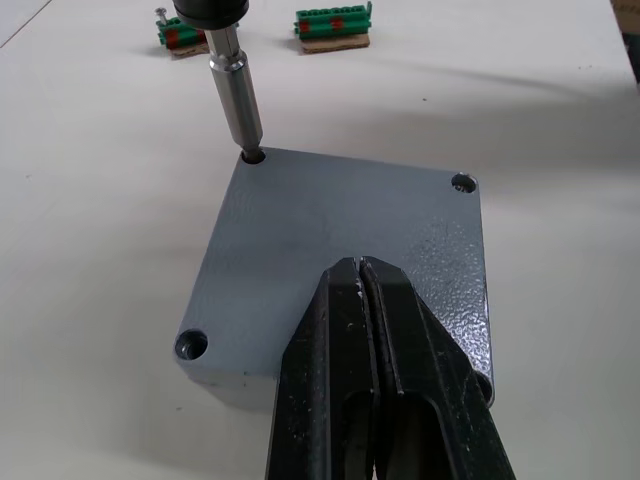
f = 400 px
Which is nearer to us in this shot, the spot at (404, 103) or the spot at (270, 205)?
The spot at (270, 205).
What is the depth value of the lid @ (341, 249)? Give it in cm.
About 10.7 centimetres.
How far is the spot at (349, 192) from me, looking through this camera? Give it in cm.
About 11.6 centimetres.
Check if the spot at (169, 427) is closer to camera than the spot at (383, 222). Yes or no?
No.
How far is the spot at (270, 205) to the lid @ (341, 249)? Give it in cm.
About 2.5 centimetres.
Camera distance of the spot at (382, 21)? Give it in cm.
About 26.7 centimetres.
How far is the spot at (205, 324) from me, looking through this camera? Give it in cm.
About 9.9 centimetres.
